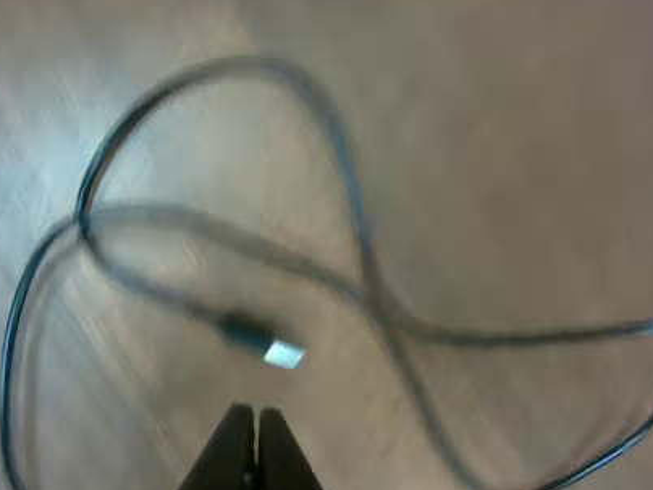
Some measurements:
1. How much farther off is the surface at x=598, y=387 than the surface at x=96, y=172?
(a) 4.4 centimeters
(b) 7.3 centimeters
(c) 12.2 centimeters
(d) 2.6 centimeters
b
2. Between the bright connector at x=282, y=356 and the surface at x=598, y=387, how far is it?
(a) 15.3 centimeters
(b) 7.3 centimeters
a
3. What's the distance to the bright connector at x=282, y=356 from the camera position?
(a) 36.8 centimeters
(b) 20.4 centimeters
b
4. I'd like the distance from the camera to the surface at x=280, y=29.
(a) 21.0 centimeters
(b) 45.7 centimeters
a
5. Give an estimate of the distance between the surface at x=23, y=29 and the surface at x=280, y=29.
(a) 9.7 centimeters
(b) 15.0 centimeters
a
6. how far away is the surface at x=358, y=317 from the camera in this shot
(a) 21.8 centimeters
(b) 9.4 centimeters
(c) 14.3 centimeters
a
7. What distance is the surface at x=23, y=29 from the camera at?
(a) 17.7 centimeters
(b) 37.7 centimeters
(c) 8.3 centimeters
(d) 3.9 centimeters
a
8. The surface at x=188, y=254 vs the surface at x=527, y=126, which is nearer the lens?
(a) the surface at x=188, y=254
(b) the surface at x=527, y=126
a
